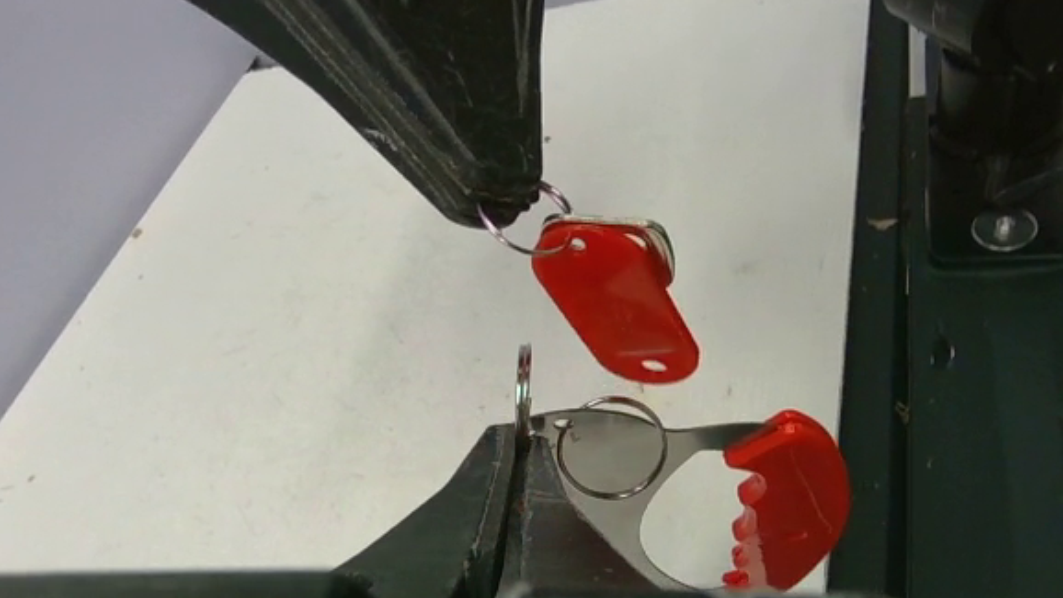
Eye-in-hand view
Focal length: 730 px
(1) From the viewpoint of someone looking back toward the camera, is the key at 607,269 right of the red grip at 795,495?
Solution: Yes.
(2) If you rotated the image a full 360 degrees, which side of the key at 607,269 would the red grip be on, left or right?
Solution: Right.
